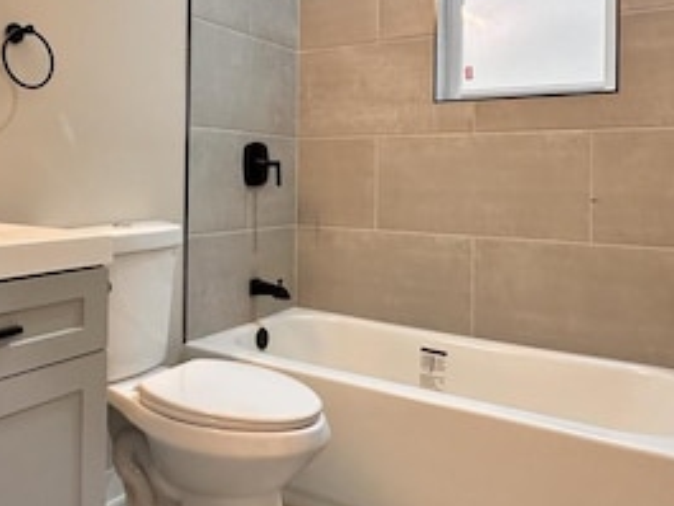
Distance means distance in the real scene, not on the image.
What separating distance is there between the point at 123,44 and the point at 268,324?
47.5 inches

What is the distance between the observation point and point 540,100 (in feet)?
7.60

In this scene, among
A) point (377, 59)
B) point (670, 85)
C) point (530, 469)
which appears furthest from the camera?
point (377, 59)

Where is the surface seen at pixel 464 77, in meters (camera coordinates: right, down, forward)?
(0.47, -0.69, 2.55)

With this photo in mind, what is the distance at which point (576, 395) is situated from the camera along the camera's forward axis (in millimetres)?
2305

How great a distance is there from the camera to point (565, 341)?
2.38 m

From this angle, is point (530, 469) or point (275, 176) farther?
point (275, 176)

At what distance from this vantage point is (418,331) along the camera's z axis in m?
2.54

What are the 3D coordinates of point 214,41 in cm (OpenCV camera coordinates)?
(-45, -77, 223)

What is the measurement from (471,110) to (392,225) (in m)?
0.52

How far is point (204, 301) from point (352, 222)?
0.70 meters

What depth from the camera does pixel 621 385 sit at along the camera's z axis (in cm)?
223

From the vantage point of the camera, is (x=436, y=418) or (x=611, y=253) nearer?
(x=436, y=418)

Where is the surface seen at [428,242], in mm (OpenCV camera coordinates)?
(317, -60, 2548)

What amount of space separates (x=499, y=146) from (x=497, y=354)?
0.72 m

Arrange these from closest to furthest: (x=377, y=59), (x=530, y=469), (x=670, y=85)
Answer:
(x=530, y=469), (x=670, y=85), (x=377, y=59)

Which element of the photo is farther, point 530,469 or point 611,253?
point 611,253

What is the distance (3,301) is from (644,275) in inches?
75.6

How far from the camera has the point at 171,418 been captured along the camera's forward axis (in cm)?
153

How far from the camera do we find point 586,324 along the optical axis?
235 cm

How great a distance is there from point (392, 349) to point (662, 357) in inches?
33.2

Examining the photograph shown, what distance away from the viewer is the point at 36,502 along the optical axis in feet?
3.89

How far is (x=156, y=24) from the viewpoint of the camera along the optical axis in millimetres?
1979
